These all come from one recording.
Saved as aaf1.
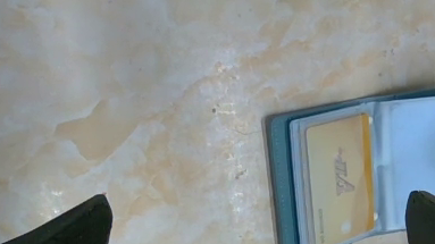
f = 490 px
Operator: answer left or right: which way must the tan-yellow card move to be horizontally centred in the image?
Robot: left
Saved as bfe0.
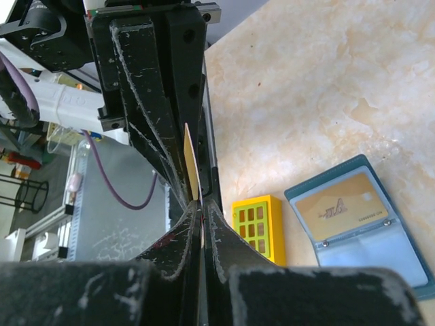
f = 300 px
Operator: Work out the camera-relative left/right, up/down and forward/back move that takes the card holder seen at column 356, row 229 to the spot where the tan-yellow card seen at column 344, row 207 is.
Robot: 1.3 cm left, 2.5 cm up and 0.1 cm forward
